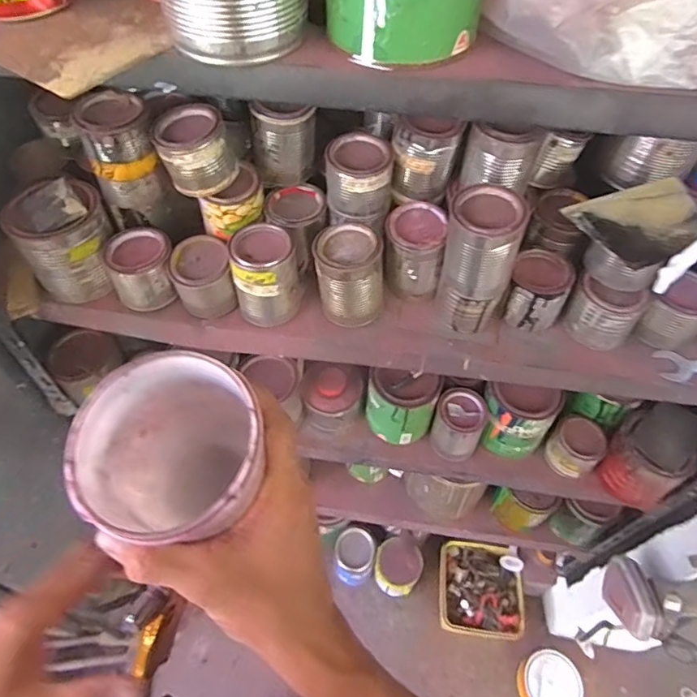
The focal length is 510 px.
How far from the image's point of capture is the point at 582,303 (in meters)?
0.569

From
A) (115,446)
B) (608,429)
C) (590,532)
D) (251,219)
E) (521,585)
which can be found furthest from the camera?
(521,585)

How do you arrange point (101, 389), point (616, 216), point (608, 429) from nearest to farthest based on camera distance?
point (101, 389), point (616, 216), point (608, 429)

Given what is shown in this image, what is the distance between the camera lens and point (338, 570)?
139.1cm

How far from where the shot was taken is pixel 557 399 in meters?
0.758

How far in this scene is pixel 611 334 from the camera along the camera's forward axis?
580 mm

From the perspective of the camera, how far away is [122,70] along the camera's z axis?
0.327 metres

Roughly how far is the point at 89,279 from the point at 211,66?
1.210 feet

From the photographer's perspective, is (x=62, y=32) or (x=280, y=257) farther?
(x=280, y=257)

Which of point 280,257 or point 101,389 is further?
point 280,257

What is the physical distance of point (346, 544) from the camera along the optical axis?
1368 mm

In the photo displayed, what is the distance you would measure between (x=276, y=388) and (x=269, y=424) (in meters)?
0.463

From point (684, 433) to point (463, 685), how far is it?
0.909 metres

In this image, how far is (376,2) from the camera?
0.955 feet

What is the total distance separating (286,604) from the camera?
0.328 meters

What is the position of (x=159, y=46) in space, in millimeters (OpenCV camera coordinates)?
(-133, -213, 339)

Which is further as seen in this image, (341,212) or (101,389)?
(341,212)

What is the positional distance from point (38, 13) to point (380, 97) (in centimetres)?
26.6

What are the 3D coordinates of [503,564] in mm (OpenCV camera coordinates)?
(385, 524, 1351)

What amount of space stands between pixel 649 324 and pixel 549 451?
0.311 meters

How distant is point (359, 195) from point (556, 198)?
240mm

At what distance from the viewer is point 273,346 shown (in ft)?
2.040

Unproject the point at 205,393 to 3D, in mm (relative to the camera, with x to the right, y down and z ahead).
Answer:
(-105, 30, 386)
